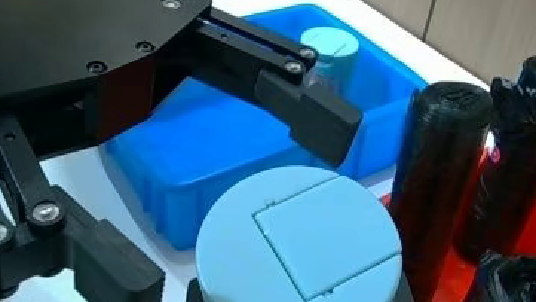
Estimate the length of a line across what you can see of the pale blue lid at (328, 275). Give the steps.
True span ≈ 4.4 cm
Opposite edges: (199, 275), (400, 275)
Apparent span = 400 - 199 = 201 px
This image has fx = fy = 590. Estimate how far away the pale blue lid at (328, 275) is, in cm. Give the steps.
Depth = focal length · true span / apparent span = 590 · 4.4 / 201 = 12.9 cm
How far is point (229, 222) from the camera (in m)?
0.14
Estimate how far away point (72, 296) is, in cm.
36.7
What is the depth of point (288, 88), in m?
0.17
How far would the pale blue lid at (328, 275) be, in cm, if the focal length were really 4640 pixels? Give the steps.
Depth = focal length · true span / apparent span = 4640 · 4.4 / 201 = 101.6 cm
